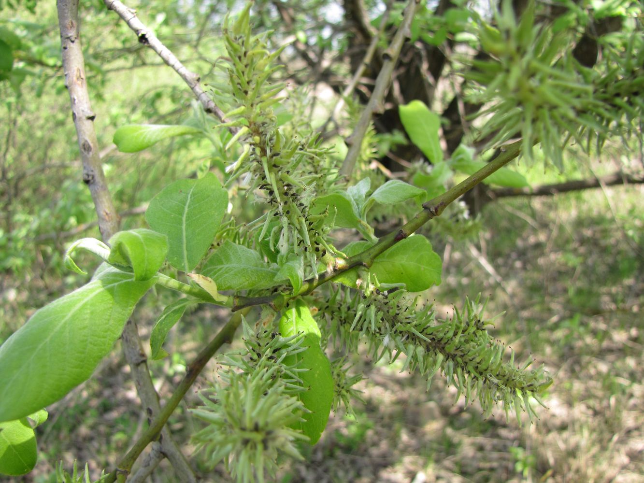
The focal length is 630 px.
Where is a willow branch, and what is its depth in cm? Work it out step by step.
Location: (394, 235)
Edge pixels: (232, 308), (520, 150)
Span in the image = sqrt((520 - 232)^2 + (308 - 150)^2) = 328 px
Real span: about 9.9 cm
Depth = focal length * real span / span in the image = 630 * 9.9 / 328 = 19.0 cm
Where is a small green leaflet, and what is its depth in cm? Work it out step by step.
Location: (314, 366)
Edge pixels: (297, 300), (317, 442)
Span in the image = sqrt((317 - 297)^2 + (442 - 300)^2) = 143 px
Real span: about 4.1 cm
Depth = focal length * real span / span in the image = 630 * 4.1 / 143 = 18.1 cm
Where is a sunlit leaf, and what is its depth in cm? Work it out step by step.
Location: (147, 135)
Edge pixels: (114, 140), (199, 129)
Span in the image = sqrt((199 - 114)^2 + (140 - 129)^2) = 86 px
Real span: about 3.3 cm
Depth = focal length * real span / span in the image = 630 * 3.3 / 86 = 24.2 cm
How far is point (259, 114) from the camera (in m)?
0.165
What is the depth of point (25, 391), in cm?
15.7
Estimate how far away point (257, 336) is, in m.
0.182
